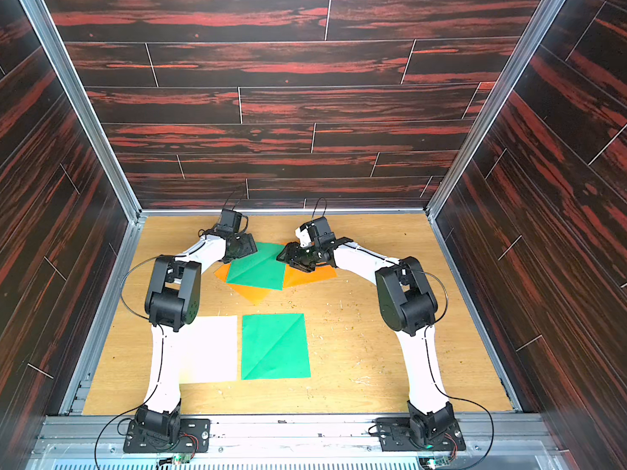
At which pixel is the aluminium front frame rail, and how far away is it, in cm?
(95, 441), 68.6 cm
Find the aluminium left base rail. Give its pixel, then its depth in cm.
(74, 403), 82.2 cm
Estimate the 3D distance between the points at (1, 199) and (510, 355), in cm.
131.9
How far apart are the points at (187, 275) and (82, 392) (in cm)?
53.3
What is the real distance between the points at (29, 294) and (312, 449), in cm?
75.8
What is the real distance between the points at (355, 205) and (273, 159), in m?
0.42
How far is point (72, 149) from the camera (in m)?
0.89
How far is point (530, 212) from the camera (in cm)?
79.0
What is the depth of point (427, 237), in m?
1.17
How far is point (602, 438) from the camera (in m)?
0.63
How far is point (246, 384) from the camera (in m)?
0.84
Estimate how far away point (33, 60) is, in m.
0.74
